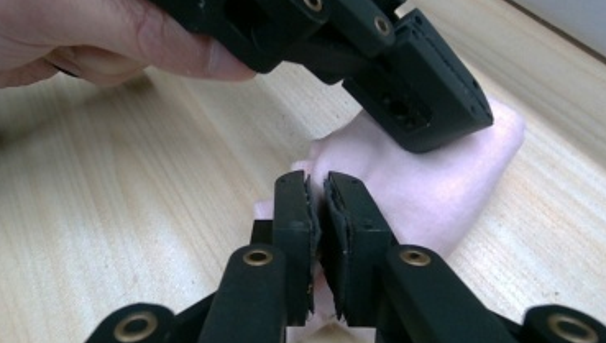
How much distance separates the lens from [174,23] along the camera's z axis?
0.08 metres

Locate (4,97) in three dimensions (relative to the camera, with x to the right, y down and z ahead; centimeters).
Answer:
(-14.8, -3.7, 16.9)

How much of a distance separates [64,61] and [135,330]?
109 millimetres

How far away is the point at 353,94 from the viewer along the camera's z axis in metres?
0.10

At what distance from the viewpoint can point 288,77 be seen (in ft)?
0.54

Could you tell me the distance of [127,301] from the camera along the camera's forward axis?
12.0 centimetres

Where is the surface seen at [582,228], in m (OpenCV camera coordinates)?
(0.095, 0.020, 0.125)

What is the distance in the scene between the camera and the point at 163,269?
0.12 meters

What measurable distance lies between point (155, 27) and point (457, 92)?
77 mm

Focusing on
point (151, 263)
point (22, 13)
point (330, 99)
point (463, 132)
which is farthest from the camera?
point (330, 99)

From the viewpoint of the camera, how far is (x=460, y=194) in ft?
0.35

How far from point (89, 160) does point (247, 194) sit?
7.3 centimetres

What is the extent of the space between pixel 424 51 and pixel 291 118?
0.07 m

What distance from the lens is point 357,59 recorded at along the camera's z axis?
0.09 m

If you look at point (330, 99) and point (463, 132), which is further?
point (330, 99)

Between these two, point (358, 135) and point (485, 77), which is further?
point (485, 77)

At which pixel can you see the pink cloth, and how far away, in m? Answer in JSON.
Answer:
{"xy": [439, 184], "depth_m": 0.107}

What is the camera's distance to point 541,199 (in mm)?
131
